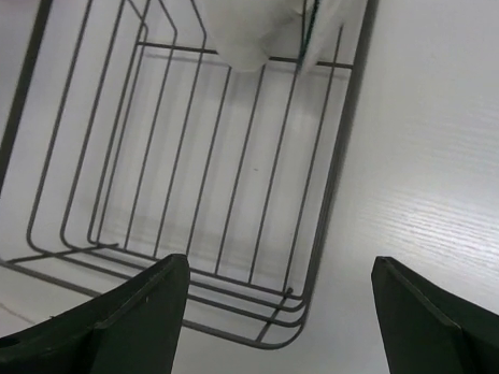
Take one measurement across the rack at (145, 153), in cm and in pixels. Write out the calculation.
Physical size ~ 26.5 cm
Opposite edges: (21, 74), (344, 150)
Apparent size = sqrt((344 - 21)**2 + (150 - 74)**2) = 332 px
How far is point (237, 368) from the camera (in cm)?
35.8
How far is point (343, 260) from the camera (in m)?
0.345
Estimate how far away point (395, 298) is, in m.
0.120
